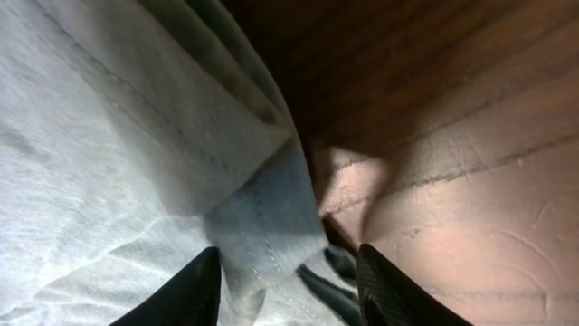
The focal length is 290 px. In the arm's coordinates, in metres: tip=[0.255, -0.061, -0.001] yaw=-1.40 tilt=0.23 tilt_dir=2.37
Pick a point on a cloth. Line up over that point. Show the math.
Cloth: pixel (174, 139)
Going straight down, the gripper lands at: (293, 239)
Gap right in the image ≈ -0.036 m
Gap up in the image ≈ 0.039 m
Image right, in the arm's axes = (cos(yaw), sin(yaw)) = (cos(-1.40), sin(-1.40)) = (0.170, -0.985)
Image up, in the arm's axes = (-sin(yaw), cos(yaw)) = (0.985, 0.170)
Move = gap right × image right + gap up × image up = -0.036 × (0.170, -0.985) + 0.039 × (0.985, 0.170) = (0.032, 0.042) m
Target = tip + move = (0.255, -0.061) + (0.032, 0.042) = (0.287, -0.019) m
Length of the move = √(0.032² + 0.042²) = 0.053 m
Lined up before moving (within 0.02 m)? 0.053 ≥ 0.02, so no
